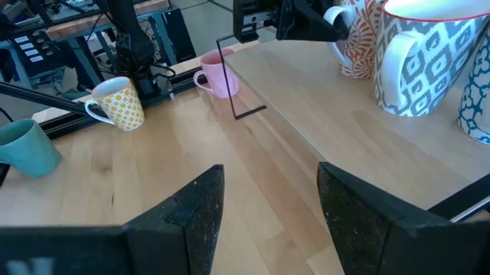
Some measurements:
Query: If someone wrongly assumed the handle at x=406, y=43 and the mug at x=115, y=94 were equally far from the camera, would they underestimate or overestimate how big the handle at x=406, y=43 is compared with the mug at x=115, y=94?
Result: overestimate
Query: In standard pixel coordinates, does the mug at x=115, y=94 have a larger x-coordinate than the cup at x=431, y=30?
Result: no
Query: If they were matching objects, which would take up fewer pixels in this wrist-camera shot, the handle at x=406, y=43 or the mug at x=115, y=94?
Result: the mug
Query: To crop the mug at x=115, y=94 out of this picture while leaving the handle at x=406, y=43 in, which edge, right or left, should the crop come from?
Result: left
